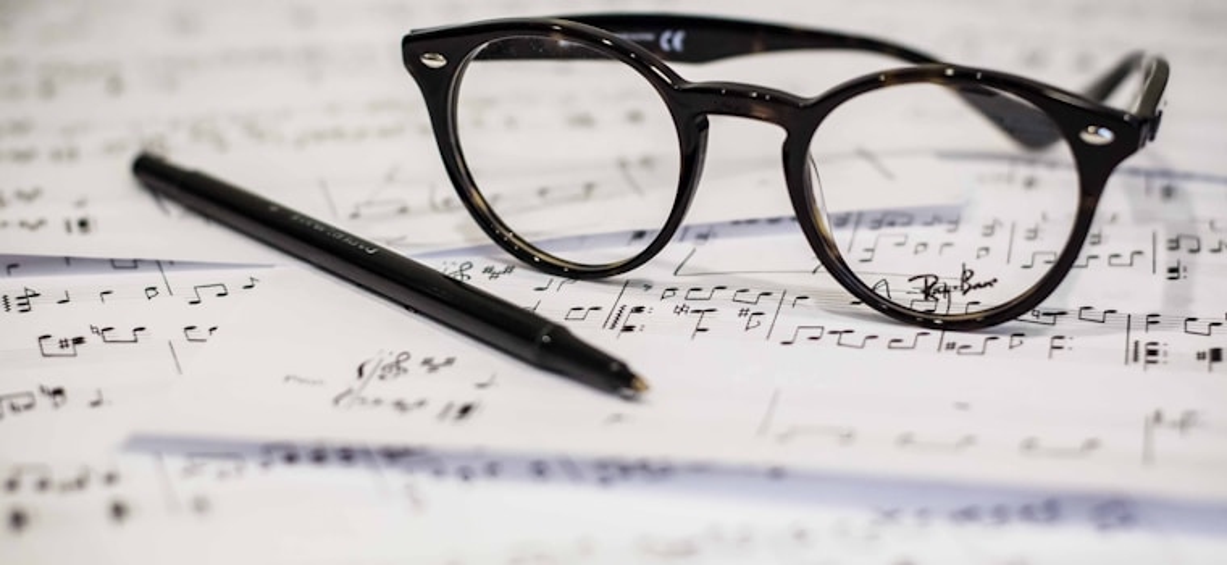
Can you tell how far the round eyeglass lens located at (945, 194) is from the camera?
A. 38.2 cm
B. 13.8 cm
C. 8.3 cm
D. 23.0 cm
A. 38.2 cm
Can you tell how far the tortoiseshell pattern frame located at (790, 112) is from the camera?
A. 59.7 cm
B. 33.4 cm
B. 33.4 cm
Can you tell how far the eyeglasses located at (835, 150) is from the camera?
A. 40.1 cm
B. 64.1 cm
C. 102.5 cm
A. 40.1 cm
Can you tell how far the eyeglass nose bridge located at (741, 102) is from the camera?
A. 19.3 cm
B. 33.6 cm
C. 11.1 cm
B. 33.6 cm
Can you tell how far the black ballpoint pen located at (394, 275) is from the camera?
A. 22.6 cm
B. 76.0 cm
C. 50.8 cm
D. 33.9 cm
D. 33.9 cm
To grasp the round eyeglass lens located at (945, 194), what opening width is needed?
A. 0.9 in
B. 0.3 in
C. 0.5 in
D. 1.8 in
D. 1.8 in
